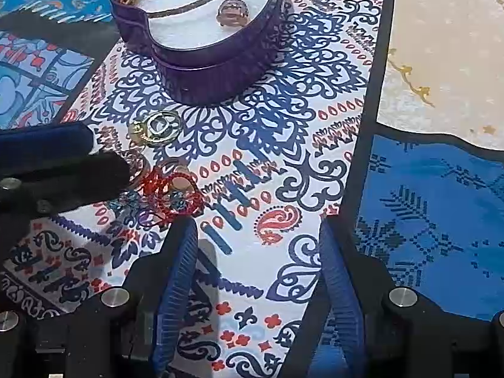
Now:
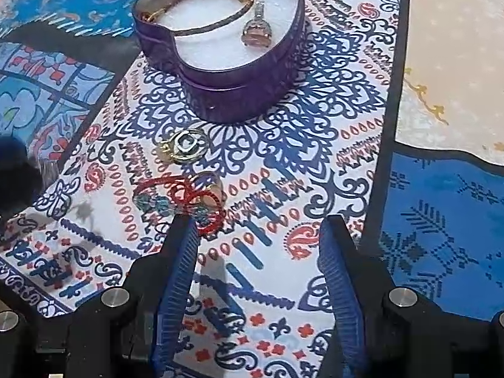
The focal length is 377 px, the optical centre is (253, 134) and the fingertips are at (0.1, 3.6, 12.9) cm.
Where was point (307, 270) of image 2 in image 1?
[278, 257]
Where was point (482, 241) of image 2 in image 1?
[467, 228]
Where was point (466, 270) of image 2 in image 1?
[448, 258]
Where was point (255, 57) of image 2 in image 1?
[228, 35]
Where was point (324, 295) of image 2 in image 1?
[295, 285]
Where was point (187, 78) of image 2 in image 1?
[160, 58]
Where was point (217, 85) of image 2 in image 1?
[190, 65]
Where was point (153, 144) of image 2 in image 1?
[127, 128]
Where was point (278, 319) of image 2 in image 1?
[245, 309]
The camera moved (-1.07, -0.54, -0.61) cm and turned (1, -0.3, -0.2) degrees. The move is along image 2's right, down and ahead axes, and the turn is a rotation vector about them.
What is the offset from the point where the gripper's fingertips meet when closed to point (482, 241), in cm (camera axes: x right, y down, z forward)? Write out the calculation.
Same point in image 1: (467, 228)
Lens distortion: too large to triangulate
Depth ≈ 12.2 cm
Right of the camera ≈ 8.9 cm
Down from the camera ≈ 4.2 cm
From the fingertips = (right, down, depth) − fingertips = (8.9, 4.2, 12.2) − (0.1, 3.6, 12.9) = (8.8, 0.6, -0.7) cm
Is that point where the fingertips would close? no
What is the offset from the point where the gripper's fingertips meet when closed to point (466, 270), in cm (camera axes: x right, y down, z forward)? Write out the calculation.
Same point in image 1: (448, 258)
Lens distortion: too large to triangulate
Depth ≈ 11.3 cm
Right of the camera ≈ 7.7 cm
Down from the camera ≈ 4.9 cm
From the fingertips = (right, down, depth) − fingertips = (7.7, 4.9, 11.3) − (0.1, 3.6, 12.9) = (7.6, 1.3, -1.6) cm
Is that point where the fingertips would close? no
